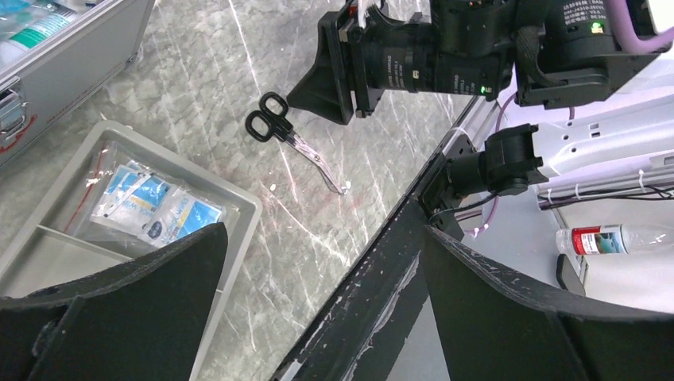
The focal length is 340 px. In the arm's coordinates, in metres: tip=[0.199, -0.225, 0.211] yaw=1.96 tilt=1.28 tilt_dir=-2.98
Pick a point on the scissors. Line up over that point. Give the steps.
Scissors: pixel (279, 127)
Spot straight below the gripper: (190, 266)
Gap right in the image ≈ 0.073 m
Gap up in the image ≈ 0.159 m
Image right, in the arm's axes = (cos(yaw), sin(yaw)) = (cos(1.96), sin(1.96)) = (-0.379, 0.925)
Image up, in the arm's axes = (-sin(yaw), cos(yaw)) = (-0.925, -0.379)
Move = gap right × image right + gap up × image up = 0.073 × (-0.379, 0.925) + 0.159 × (-0.925, -0.379) = (-0.175, 0.007) m
Goal = tip + move = (0.199, -0.225) + (-0.175, 0.007) = (0.024, -0.218) m
Distance to move = √((-0.175)² + 0.007²) = 0.175 m
Lined up already (within 0.02 m)? 0.175 ≥ 0.02, so no
